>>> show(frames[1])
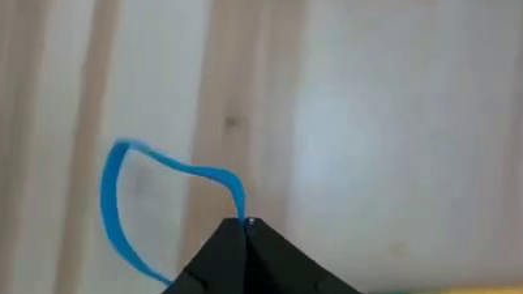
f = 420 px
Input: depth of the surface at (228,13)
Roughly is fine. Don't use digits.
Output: Six inches.
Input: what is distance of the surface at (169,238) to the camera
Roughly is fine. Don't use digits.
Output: Six inches.
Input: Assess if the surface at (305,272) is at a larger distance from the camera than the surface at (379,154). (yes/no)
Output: No.
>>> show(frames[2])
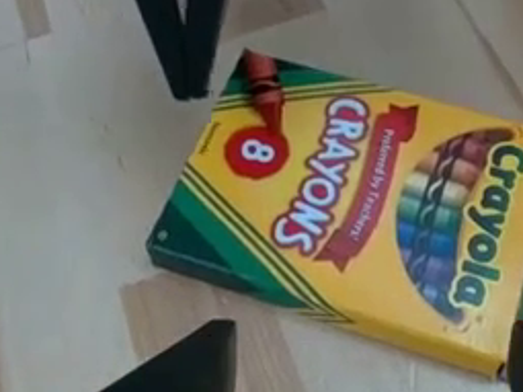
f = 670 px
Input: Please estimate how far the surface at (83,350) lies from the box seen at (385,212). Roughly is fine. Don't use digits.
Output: Three inches.
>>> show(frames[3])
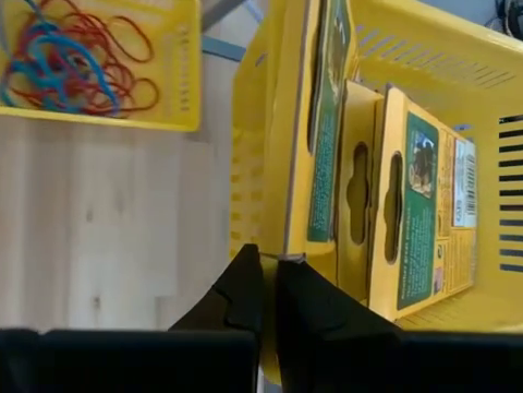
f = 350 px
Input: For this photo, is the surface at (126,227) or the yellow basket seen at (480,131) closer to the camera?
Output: The yellow basket seen at (480,131).
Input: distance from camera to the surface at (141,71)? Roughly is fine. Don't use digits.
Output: Twelve inches.
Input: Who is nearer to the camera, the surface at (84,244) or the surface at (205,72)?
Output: The surface at (84,244).
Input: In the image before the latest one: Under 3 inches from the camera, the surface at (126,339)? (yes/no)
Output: No.
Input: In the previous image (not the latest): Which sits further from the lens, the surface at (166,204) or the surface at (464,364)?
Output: The surface at (166,204).
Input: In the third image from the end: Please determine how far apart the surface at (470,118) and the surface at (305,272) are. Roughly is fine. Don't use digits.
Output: Five inches.
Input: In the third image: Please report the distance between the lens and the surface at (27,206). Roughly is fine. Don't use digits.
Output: Ten inches.
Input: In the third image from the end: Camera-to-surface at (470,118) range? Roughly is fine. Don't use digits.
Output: Seven inches.
